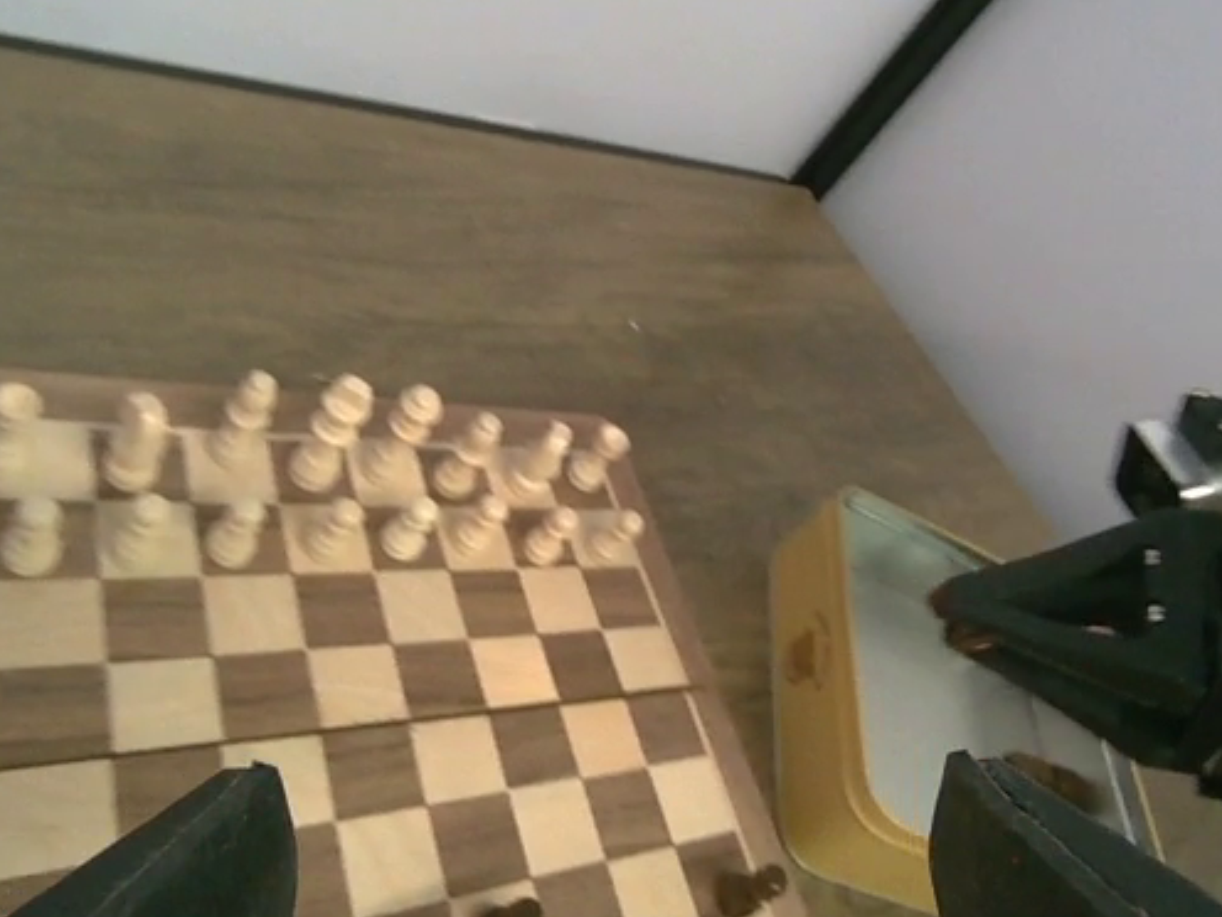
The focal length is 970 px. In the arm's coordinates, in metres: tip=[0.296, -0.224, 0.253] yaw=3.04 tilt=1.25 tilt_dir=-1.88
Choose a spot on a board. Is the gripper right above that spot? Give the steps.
Board: at (491, 730)
Going straight down, the gripper lands: below the picture
Gap right in the picture ≈ 0.075 m
Gap up in the picture ≈ 0.128 m
Picture right, in the arm's axes = (cos(yaw), sin(yaw)) = (cos(3.04), sin(3.04)) = (-0.995, 0.101)
Picture up, in the arm's axes = (-sin(yaw), cos(yaw)) = (-0.101, -0.995)
Move = gap right × picture right + gap up × picture up = 0.075 × (-0.995, 0.101) + 0.128 × (-0.101, -0.995) = (-0.088, -0.120) m
New position = tip + move = (0.296, -0.224) + (-0.088, -0.120) = (0.208, -0.344) m
Length of the move = √((-0.088)² + (-0.120)²) = 0.149 m
Lined up (within 0.02 m)? 0.149 ≥ 0.02, so no
